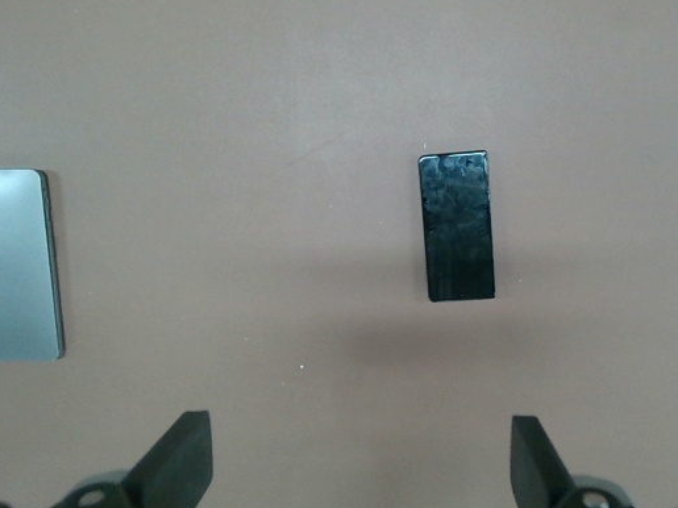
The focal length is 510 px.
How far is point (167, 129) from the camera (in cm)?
53.4
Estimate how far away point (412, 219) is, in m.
0.54
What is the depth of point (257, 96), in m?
0.53
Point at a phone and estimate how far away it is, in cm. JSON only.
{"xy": [453, 179], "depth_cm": 53.1}
